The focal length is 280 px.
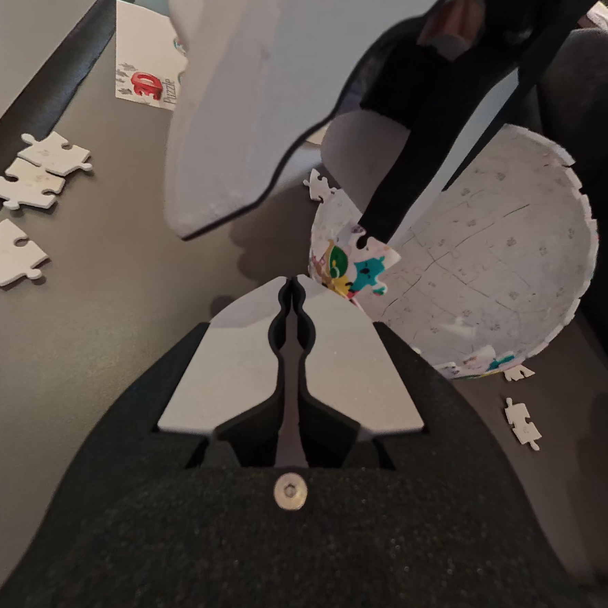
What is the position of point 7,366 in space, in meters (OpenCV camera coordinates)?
(-0.129, 0.027, 0.115)

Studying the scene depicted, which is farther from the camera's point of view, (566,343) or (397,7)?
(566,343)

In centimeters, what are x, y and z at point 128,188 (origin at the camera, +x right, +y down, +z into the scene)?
(-11.6, -7.6, 17.5)

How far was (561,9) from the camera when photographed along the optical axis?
0.076m

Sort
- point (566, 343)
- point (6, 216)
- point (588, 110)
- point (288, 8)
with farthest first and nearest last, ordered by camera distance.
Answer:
1. point (566, 343)
2. point (588, 110)
3. point (6, 216)
4. point (288, 8)

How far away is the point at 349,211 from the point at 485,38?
0.231ft

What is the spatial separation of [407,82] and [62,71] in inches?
9.79

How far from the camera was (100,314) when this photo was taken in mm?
138

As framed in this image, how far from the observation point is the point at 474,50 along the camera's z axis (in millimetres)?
87

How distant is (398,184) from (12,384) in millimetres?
178

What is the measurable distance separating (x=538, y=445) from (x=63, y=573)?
30.3cm

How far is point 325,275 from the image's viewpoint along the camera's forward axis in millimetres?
129

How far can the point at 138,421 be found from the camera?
64 millimetres

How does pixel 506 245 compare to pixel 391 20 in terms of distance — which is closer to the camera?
pixel 391 20

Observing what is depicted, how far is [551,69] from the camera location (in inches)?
10.62

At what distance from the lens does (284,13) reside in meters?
0.040

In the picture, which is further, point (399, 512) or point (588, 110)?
point (588, 110)

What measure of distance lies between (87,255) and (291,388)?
0.449 ft

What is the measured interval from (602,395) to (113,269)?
0.463m

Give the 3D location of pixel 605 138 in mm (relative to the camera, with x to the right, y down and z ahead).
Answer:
(285, -158, 271)

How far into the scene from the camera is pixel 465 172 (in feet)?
0.480

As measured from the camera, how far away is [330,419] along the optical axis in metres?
0.068

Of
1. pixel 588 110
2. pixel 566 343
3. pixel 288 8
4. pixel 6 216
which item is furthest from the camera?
pixel 566 343
